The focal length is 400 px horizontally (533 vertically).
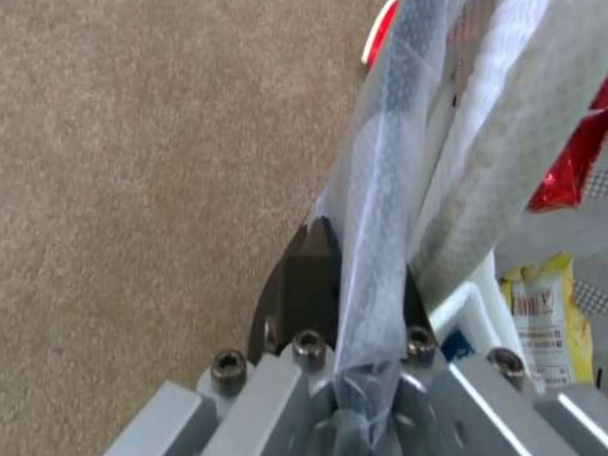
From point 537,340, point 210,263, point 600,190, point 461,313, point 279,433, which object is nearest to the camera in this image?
point 279,433

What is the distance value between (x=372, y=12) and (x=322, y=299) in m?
0.469

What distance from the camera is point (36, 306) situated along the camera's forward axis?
0.306 metres

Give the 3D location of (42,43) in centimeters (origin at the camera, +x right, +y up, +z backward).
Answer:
(-25.3, 13.4, -38.8)

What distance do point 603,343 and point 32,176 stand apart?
0.419m

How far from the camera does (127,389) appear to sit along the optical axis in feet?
0.994

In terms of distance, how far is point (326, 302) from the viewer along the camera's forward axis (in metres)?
0.114

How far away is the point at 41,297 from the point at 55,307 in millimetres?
12

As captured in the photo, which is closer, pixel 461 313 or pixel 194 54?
pixel 461 313

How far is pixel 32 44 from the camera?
385mm

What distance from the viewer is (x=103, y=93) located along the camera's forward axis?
385 mm

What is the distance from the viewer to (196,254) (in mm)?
354

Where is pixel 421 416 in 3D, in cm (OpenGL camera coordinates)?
(2.8, -3.4, -9.6)

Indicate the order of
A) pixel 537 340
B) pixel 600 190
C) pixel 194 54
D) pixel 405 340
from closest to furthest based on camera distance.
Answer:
pixel 405 340 → pixel 600 190 → pixel 537 340 → pixel 194 54

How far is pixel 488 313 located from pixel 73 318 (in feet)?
0.975

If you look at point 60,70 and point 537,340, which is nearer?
point 537,340

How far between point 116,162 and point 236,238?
4.71 inches

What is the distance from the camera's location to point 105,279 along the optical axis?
0.326 m

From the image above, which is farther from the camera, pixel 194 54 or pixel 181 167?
pixel 194 54

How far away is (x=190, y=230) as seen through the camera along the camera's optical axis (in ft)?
1.180

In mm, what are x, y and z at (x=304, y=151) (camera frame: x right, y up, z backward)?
(1, 59, -421)

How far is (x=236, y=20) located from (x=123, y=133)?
0.166 m

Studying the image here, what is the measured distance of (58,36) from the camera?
395 mm
